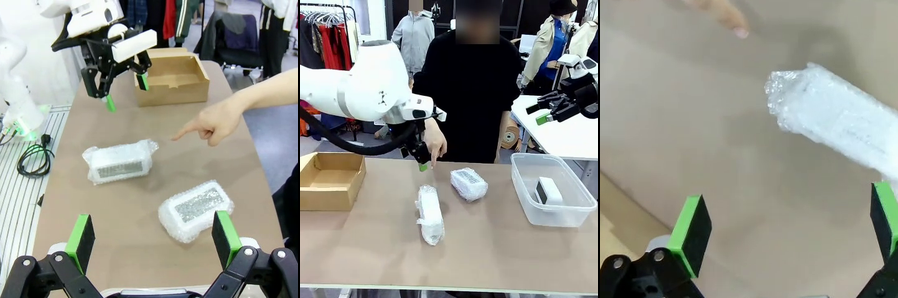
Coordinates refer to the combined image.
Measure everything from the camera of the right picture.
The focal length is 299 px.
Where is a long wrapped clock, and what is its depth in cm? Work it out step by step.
Location: (855, 134)
Edge pixels: (841, 153), (875, 97)
Span in the image = √((875 − 841)² + (153 − 97)²) = 66 px
Physical span ≈ 5.7 cm
Distance = focal length × physical span ÷ span in the image = 299 × 5.7 ÷ 66 = 25.8 cm
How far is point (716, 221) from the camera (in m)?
0.360
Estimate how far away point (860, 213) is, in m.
0.344
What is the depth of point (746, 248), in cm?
36.2
